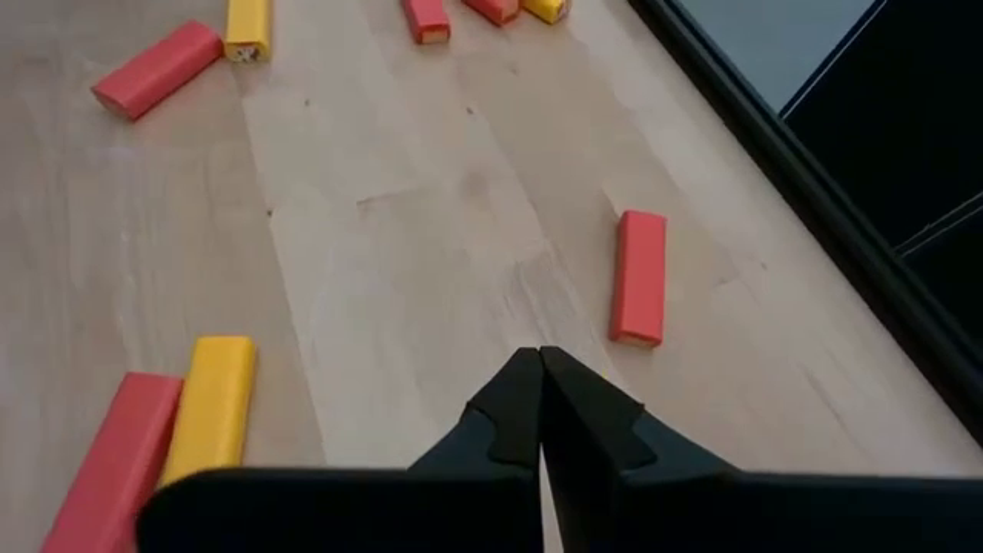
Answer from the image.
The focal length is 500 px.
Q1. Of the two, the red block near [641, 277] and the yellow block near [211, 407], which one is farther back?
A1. The red block is the farther one.

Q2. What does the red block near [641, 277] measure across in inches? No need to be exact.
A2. I'd put it at 1 inch.

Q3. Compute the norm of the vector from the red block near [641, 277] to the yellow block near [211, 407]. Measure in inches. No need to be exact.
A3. The distance is about 8 inches.

